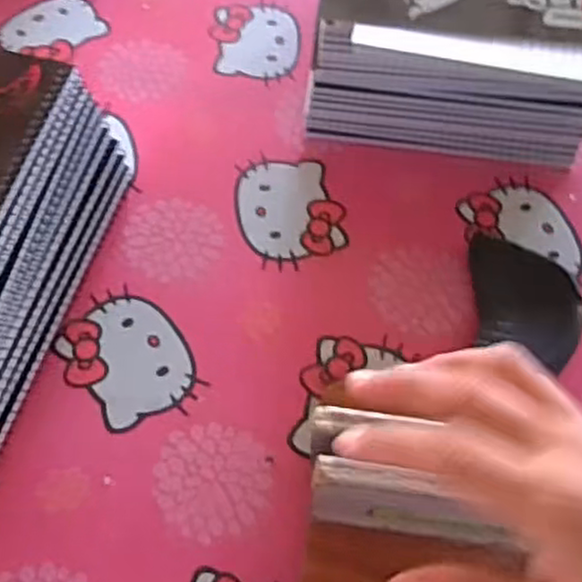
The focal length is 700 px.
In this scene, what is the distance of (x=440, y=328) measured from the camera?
463 millimetres

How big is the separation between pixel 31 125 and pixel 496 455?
11.61 inches

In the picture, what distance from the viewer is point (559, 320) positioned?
442 millimetres

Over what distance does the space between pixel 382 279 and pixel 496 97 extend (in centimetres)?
14.7

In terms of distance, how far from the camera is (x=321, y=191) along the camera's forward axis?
0.501m

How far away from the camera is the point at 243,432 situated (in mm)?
439

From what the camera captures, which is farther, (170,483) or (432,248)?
(432,248)

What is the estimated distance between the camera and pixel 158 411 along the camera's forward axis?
0.444 m

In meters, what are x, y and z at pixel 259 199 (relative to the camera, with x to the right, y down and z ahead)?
(-0.023, -0.066, 0.499)

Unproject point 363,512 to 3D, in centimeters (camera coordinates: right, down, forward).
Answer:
(3.6, 10.8, 37.4)

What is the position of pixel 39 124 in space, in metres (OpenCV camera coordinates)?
(-0.141, -0.093, 0.385)

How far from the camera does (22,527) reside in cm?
41.9

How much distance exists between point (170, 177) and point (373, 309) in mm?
173

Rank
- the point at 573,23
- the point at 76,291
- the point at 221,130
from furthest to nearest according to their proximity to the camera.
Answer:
the point at 221,130
the point at 76,291
the point at 573,23

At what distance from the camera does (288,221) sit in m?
0.492

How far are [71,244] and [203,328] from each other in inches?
3.95

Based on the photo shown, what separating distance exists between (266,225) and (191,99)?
0.411 feet

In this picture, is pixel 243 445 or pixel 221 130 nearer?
pixel 243 445

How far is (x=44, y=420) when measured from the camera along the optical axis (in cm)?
43.8

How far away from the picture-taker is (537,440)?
9.27 inches

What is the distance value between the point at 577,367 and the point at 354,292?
14.6 centimetres

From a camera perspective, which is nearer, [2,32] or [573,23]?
[573,23]

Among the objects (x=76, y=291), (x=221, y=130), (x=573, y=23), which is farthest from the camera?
(x=221, y=130)
